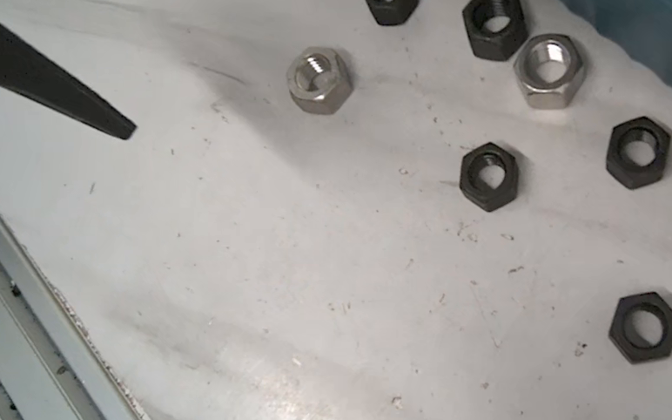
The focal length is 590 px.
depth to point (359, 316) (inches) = 9
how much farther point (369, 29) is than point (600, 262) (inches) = 3
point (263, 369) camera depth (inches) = 10
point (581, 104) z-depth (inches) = 9
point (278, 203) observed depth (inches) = 10
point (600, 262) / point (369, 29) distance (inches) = 6
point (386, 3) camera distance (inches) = 10
